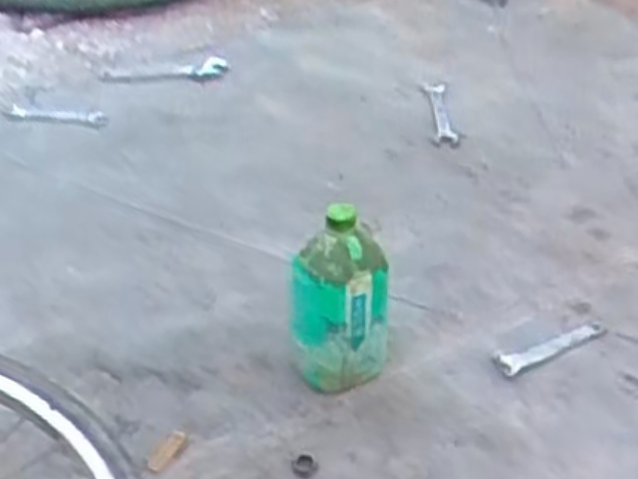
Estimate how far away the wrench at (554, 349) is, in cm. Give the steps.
Opposite edges: (495, 363), (604, 330)
Real size parallel to the image plane ≈ 13.1 cm
Apparent size = sqrt((604 - 495)^2 + (363 - 330)^2) = 114 px
Focal length ≈ 1010 px
Depth = focal length * real size / apparent size = 1010 * 13.1 / 114 = 116.1 cm
